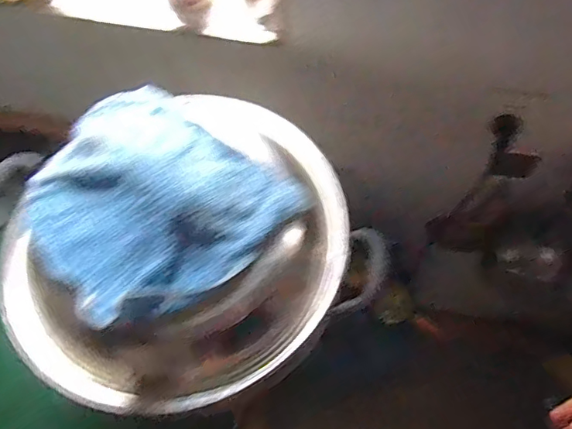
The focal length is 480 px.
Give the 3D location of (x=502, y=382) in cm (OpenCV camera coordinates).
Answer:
(57.8, 44.5, 124.4)

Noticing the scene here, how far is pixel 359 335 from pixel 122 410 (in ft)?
3.149

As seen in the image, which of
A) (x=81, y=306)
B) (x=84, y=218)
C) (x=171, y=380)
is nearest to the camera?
(x=81, y=306)

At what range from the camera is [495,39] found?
37.60 inches

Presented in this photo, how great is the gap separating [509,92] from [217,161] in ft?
2.694

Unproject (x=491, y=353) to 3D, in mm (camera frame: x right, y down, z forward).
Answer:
(555, 374, 1263)

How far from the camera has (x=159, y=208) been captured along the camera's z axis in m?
0.412

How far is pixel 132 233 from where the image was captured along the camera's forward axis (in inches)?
16.16

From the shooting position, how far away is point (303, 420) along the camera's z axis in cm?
122.6

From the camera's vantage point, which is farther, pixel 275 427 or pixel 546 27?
pixel 275 427

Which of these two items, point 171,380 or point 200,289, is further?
point 171,380

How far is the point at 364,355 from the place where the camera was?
51.23 inches

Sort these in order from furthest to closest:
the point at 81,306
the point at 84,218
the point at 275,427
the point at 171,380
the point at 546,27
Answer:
the point at 275,427 > the point at 546,27 > the point at 171,380 > the point at 84,218 > the point at 81,306

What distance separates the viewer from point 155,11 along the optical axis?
677 mm

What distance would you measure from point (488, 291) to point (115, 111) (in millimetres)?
1104

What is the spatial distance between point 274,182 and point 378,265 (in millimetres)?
138

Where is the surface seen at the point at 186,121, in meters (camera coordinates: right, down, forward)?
(-0.096, -0.092, 0.474)

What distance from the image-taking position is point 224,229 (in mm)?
413

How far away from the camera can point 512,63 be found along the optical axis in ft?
3.151

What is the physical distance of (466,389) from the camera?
126.8 cm

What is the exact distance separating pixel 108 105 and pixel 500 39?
2.656ft

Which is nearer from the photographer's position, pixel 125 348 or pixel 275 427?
pixel 125 348

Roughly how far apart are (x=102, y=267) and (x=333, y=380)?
3.245 ft
